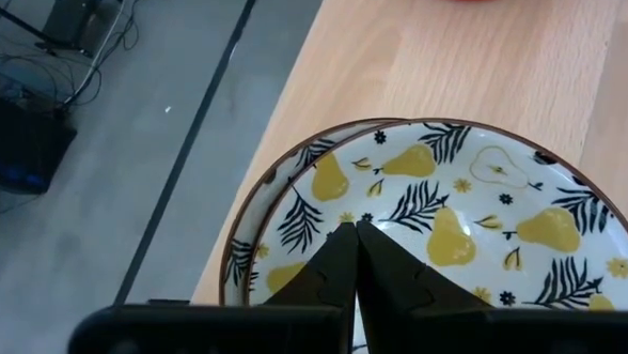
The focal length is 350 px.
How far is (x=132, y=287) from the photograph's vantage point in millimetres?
1585

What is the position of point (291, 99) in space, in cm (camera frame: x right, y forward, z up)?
(-1.8, 27.1, 6.0)

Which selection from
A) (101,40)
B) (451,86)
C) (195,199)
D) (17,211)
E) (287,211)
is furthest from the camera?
(101,40)

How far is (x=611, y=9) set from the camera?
19.0cm

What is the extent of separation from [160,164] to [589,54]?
1.846m

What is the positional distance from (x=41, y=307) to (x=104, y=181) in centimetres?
69.3

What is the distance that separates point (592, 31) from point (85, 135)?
8.278 ft

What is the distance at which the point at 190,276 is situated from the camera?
57.70 inches

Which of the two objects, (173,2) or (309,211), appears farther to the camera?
(173,2)

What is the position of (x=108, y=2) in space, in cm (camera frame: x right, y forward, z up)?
(-156.8, 265.7, 133.0)

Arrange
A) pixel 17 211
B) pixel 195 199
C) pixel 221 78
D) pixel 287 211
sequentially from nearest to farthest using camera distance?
pixel 287 211 → pixel 195 199 → pixel 221 78 → pixel 17 211

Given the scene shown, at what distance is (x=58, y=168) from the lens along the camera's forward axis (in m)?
2.149

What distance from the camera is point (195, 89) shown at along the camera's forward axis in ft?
6.156

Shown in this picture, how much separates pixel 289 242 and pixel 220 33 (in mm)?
2073

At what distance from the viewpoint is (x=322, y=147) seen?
13.4 centimetres

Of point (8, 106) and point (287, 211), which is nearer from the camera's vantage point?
point (287, 211)

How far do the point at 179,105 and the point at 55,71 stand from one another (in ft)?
4.602

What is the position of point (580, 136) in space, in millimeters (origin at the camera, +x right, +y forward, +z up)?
(141, 177, 22)

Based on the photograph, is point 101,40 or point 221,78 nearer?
point 221,78

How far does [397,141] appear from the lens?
0.130 m

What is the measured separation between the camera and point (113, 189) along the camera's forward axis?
1.864m

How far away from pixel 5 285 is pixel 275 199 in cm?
257.5

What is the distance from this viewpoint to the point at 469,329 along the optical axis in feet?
0.127
